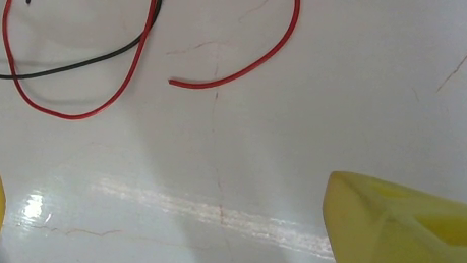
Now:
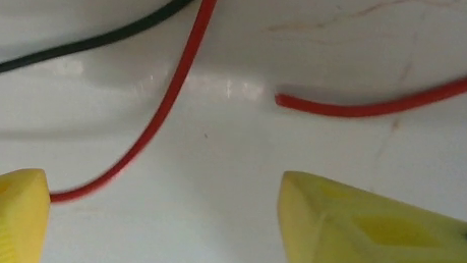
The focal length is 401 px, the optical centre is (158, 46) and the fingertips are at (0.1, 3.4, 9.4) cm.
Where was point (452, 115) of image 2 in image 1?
[237, 88]
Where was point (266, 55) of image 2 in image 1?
[164, 63]
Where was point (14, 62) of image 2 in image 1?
[75, 65]
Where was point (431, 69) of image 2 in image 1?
[225, 68]
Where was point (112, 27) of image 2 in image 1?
[110, 51]
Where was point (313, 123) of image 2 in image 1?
[184, 93]
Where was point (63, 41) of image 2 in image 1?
[93, 57]
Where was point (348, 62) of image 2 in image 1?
[195, 66]
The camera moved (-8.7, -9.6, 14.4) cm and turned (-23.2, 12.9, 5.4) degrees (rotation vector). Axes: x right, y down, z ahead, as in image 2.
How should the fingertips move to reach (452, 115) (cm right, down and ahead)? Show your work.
In image 1: (237, 88)
Lens distortion: small
With the camera's turn undone = (237, 88) rotated by (23.2, -12.9, -5.4) degrees = (142, -82)
Shift in x = 142 - 452 = -310 px
Pixels from centre = 142 - 158 = -16 px
Depth = (focal length × move right - pixels from centre × move ahead) / shift = (401 × (-8.7) - (-16) × 14.4) / (-310) = (-3488.7 - (-230.4)) / (-310) = -3258.3 / (-310) = 10.5 cm
Right of the camera = (x - centre x) × depth / focal length = (452 - 158) × 10.5 / 401 = 7.7 cm
Down from the camera = (y - centre y) × depth / focal length = (115 - 46) × 10.5 / 401 = 1.8 cm
Offset = (right, down, depth) - fingertips = (7.7, 1.8, 10.5) - (0.1, 3.4, 9.4) = (7.6, -1.6, 1.1) cm
Between the fingers? no
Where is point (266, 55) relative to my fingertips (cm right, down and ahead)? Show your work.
In image 1: (164, 63)
Lens distortion: small
With the camera's turn undone = (164, 63) rotated by (23.2, -12.9, -5.4) degrees = (62, -104)
Shift in x = 62 - 266 = -204 px
Pixels from centre = 62 - 158 = -96 px
Depth = (focal length × move right - pixels from centre × move ahead) / shift = (401 × (-8.7) - (-96) × 14.4) / (-204) = (-3488.7 - (-1382.4)) / (-204) = -2106.3 / (-204) = 10.3 cm
Right of the camera = (x - centre x) × depth / focal length = (266 - 158) × 10.3 / 401 = 2.8 cm
Down from the camera = (y - centre y) × depth / focal length = (55 - 46) × 10.3 / 401 = 0.2 cm
Offset = (right, down, depth) - fingertips = (2.8, 0.2, 10.3) - (0.1, 3.4, 9.4) = (2.7, -3.2, 0.9) cm
Between the fingers? no
